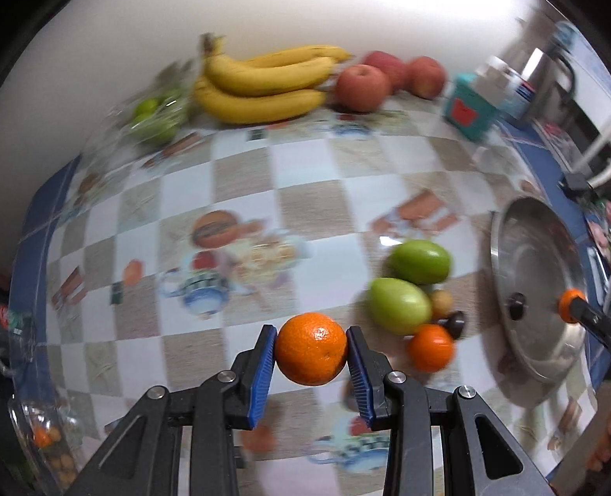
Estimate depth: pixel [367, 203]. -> 9.0 inches
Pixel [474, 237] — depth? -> 8.4 inches
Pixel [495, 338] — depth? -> 6.8 inches
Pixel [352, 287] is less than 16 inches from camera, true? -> yep
